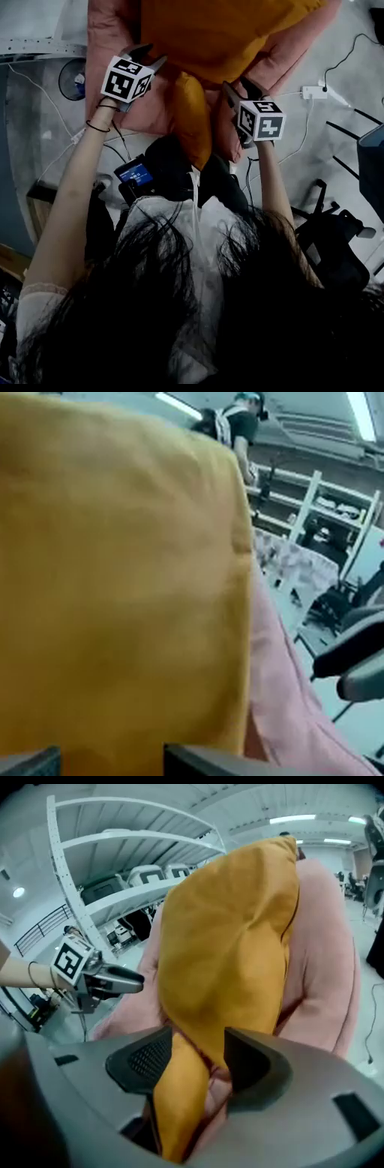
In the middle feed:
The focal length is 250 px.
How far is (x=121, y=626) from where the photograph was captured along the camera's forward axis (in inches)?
5.93

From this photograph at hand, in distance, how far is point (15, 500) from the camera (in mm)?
123

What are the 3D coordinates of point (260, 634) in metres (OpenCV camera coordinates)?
(0.109, 0.076, 0.391)

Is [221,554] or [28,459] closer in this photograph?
[28,459]

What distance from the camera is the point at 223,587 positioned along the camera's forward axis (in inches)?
9.09

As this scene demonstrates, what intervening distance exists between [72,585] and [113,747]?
0.116 metres

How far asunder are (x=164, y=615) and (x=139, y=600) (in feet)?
0.075

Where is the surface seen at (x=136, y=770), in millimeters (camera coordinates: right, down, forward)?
(-34, 139, 149)

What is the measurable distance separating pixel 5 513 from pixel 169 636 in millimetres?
136

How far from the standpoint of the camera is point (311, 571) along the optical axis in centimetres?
186.2

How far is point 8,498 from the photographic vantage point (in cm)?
12.1

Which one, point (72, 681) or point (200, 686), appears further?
point (200, 686)

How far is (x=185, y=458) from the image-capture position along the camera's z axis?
22.2 centimetres

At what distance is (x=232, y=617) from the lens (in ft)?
0.759

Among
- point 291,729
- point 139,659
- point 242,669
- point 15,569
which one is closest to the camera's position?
point 15,569

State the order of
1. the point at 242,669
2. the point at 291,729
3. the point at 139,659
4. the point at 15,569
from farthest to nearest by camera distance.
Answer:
the point at 291,729, the point at 242,669, the point at 139,659, the point at 15,569

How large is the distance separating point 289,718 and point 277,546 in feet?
5.206

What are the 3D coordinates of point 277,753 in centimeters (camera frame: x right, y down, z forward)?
(13.0, 22.4, 29.9)

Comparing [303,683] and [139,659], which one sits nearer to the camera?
[139,659]

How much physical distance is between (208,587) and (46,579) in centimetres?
13.0

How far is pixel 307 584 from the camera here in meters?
1.893

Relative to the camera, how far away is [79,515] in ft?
0.472
